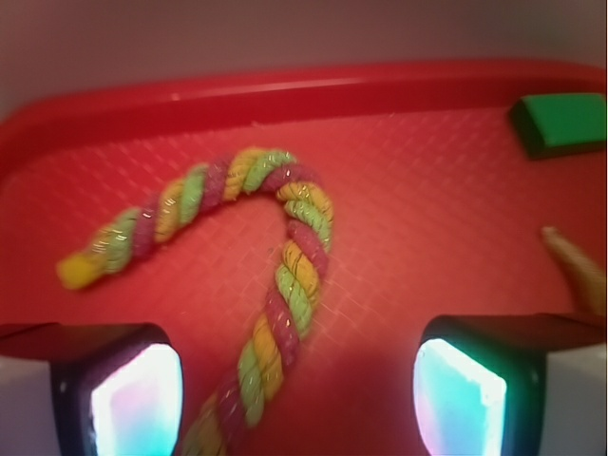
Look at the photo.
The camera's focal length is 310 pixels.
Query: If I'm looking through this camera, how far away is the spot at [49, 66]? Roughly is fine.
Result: 5 inches.
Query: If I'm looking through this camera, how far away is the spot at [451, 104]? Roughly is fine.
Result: 6 inches.
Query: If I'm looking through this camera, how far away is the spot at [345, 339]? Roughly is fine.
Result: 5 inches.
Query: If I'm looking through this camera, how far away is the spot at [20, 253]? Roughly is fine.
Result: 5 inches.
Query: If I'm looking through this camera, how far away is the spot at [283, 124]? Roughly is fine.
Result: 6 inches.
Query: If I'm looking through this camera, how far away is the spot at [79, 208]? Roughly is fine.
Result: 5 inches.
